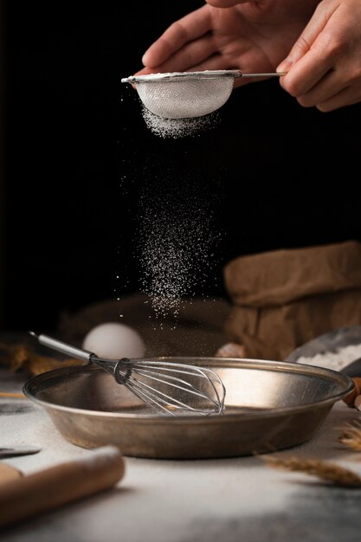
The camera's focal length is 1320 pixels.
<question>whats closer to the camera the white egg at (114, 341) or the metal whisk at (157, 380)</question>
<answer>metal whisk</answer>
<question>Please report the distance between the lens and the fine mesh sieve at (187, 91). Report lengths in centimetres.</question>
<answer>102.0</answer>
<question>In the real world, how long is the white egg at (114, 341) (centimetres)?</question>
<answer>5.4</answer>
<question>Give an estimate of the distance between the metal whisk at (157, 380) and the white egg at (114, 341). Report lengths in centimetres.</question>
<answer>21.4</answer>
